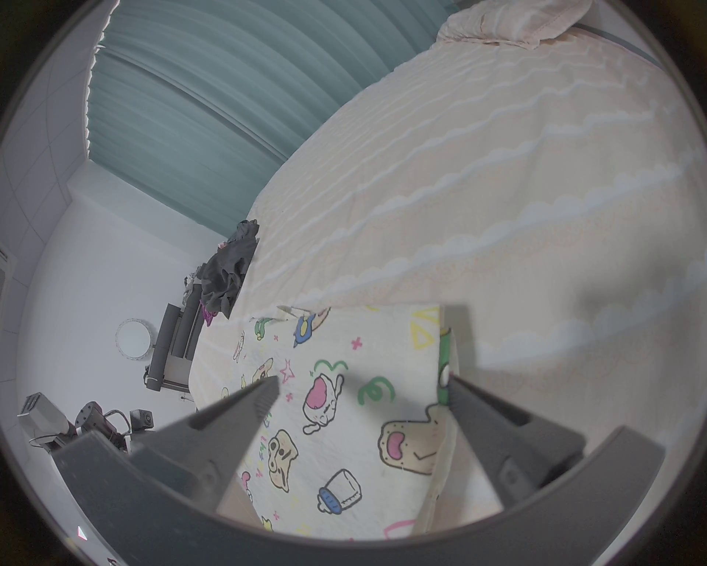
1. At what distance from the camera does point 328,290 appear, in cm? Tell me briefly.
The distance between the lens and point 328,290 is 21.2 cm.
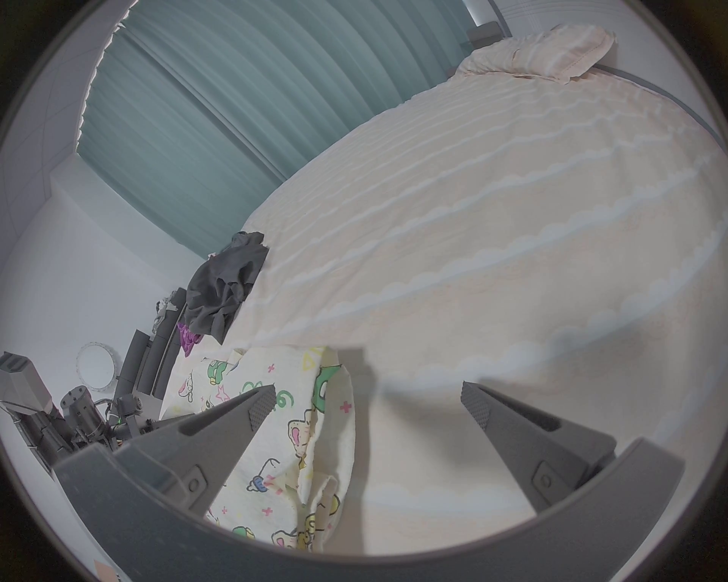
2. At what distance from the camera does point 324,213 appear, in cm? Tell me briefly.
The distance between the lens and point 324,213 is 36.8 cm.
